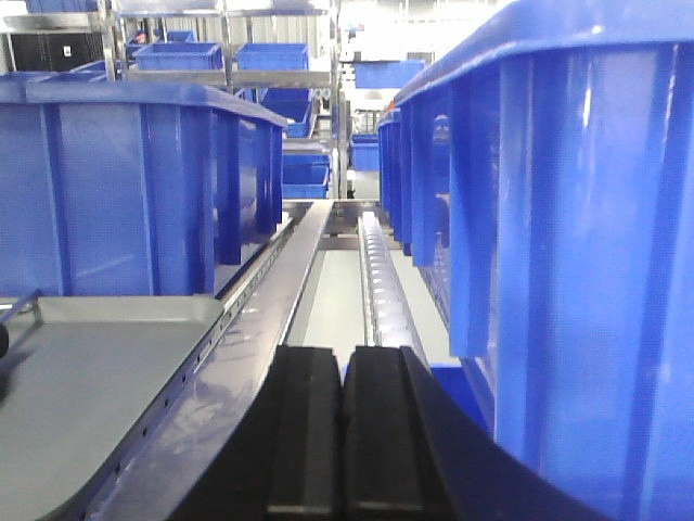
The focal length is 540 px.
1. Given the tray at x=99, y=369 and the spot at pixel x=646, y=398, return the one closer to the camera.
the spot at pixel x=646, y=398
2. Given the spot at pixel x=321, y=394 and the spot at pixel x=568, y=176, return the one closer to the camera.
the spot at pixel x=321, y=394
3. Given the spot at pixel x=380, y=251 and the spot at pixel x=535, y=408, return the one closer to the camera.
the spot at pixel x=535, y=408
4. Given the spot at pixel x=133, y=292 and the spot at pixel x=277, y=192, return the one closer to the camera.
the spot at pixel x=133, y=292
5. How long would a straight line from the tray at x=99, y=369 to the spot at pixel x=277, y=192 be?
approx. 18.7 in
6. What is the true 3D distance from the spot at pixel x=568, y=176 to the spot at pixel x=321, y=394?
approx. 4.3 in
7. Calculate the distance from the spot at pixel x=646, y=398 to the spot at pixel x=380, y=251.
approx. 20.7 in
